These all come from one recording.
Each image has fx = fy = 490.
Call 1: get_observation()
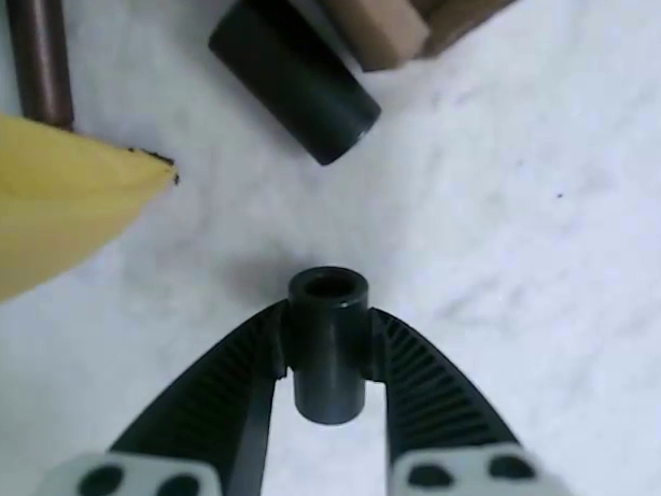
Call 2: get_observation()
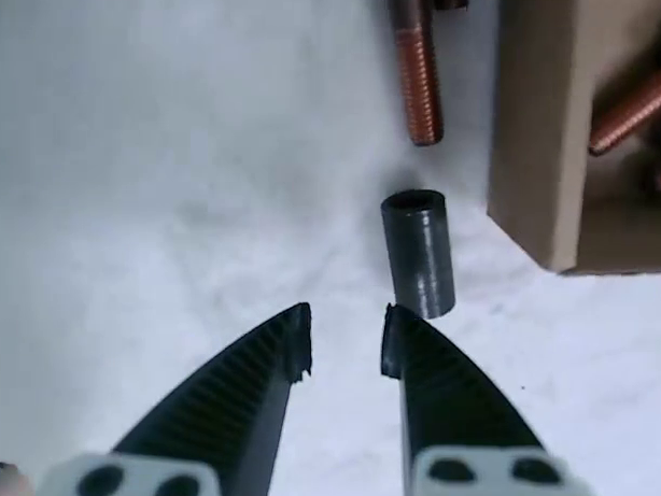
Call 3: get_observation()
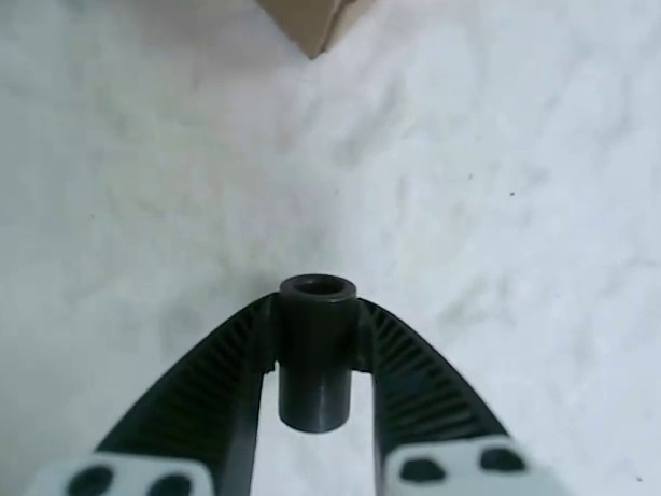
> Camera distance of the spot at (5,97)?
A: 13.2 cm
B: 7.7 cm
A: 13.2 cm
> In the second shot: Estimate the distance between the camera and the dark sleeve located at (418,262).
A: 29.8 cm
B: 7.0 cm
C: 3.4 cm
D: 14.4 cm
D: 14.4 cm
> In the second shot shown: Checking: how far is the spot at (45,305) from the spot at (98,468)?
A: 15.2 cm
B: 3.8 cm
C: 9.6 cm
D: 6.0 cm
C: 9.6 cm
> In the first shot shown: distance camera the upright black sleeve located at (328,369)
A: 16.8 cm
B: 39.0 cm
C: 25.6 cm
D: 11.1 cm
D: 11.1 cm
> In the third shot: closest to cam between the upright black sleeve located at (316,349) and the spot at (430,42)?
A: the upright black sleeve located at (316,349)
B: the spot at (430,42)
A: the upright black sleeve located at (316,349)
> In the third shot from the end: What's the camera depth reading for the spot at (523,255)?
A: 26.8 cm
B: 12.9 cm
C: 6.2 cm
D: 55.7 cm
B: 12.9 cm
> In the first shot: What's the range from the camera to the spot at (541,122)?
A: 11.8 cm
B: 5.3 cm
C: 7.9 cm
A: 11.8 cm
